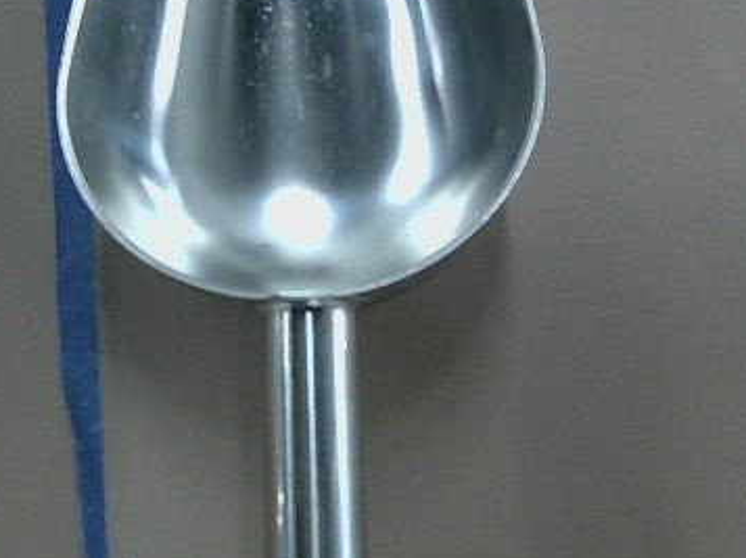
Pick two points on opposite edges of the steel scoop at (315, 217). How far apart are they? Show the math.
Physical size ≈ 7.9 cm
Edges: (97, 217), (490, 217)
Size in the image = 490 − 97 = 393 px
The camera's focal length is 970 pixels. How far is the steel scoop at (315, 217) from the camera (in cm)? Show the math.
Depth = focal length × physical size ÷ size in the image = 970 × 7.9 ÷ 393 = 19.5 cm
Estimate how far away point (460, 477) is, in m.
0.22
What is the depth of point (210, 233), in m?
0.20
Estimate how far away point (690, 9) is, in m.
0.23
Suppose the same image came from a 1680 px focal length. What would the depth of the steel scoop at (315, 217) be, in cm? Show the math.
Depth = focal length × physical size ÷ size in the image = 1680 × 7.9 ÷ 393 = 33.8 cm
